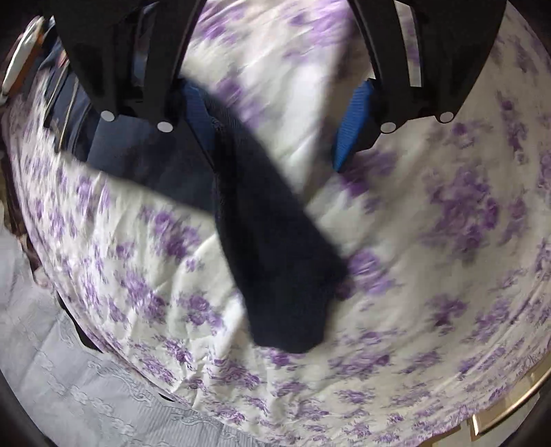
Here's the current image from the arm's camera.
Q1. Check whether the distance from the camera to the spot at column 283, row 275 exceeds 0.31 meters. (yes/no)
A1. no

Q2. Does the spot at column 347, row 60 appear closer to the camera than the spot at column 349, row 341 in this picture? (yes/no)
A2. yes

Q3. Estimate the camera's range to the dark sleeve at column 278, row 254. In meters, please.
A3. ~0.127 meters

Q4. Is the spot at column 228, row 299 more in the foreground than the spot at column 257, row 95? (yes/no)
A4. no

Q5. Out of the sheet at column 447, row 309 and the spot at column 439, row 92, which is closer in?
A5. the spot at column 439, row 92

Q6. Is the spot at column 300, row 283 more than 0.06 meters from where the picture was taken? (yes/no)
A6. yes

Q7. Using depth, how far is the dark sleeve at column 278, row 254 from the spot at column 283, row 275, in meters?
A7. ~0.015 meters

